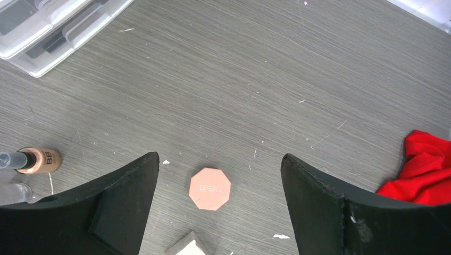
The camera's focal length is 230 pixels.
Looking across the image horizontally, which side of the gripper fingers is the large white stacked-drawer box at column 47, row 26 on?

left

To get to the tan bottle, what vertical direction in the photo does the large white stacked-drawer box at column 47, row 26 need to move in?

down

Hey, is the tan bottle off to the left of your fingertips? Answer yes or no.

Yes.

